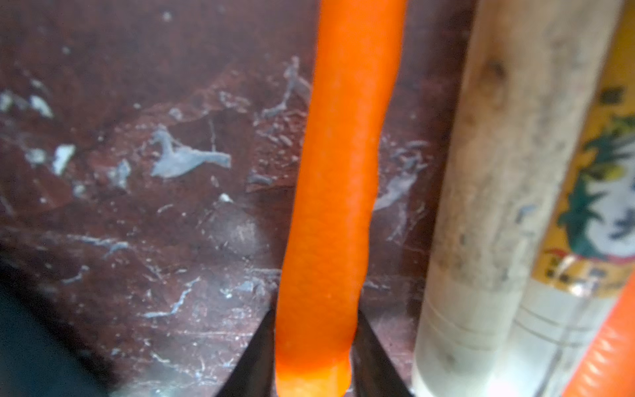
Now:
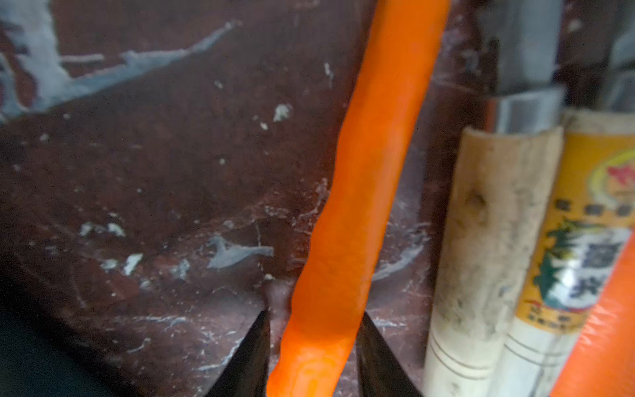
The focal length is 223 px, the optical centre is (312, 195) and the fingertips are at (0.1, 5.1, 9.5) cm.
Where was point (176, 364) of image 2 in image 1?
[118, 304]
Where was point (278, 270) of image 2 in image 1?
[237, 190]
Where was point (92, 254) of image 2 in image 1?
[15, 139]
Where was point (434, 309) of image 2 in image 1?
[430, 260]
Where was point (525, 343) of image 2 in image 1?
[539, 312]
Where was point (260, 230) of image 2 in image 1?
[214, 127]
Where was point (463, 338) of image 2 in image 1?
[463, 290]
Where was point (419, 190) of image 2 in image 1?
[415, 90]
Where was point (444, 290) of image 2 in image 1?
[444, 227]
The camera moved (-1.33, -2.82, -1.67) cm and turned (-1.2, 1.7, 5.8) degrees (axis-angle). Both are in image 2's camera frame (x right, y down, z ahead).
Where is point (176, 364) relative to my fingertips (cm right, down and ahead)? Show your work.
In image 1: (118, 304)
Lens distortion: small
With the camera's turn undone = (118, 304) rotated by (1.2, -1.7, -5.8) degrees = (120, 321)
Disparity in x = 120 − 176 = -56 px
Pixels from centre = 120 − 312 = -192 px
Depth = (focal length × move right − pixels from centre × move ahead) ÷ disparity = (223 × (-1.33) − (-192) × (-1.67)) ÷ (-56) = (-296.59 − 320.64) ÷ (-56) = -617.23 ÷ (-56) = 11.0 cm
Right of the camera ≈ -6.7 cm
Down from the camera ≈ 7.8 cm
Offset = (right, down, depth) − fingertips = (-6.7, 7.8, 11.0) − (0.1, 5.1, 9.5) = (-6.8, 2.7, 1.5) cm
Between the fingers? no
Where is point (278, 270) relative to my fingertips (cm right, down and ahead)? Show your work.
In image 1: (237, 190)
Lens distortion: small
With the camera's turn undone = (237, 190) rotated by (1.2, -1.7, -5.8) degrees = (229, 193)
Disparity in y = 193 − 270 = -77 px
Pixels from centre = 193 − 195 = -2 px
Depth = (focal length × move down − pixels from centre × move ahead) ÷ disparity = (223 × (-2.82) − (-2) × (-1.67)) ÷ (-77) = (-628.86 − 3.34) ÷ (-77) = -632.2 ÷ (-77) = 8.2 cm
Right of the camera ≈ -1.2 cm
Down from the camera ≈ 2.6 cm
Offset = (right, down, depth) − fingertips = (-1.2, 2.6, 8.2) − (0.1, 5.1, 9.5) = (-1.3, -2.5, -1.3) cm
Between the fingers? no
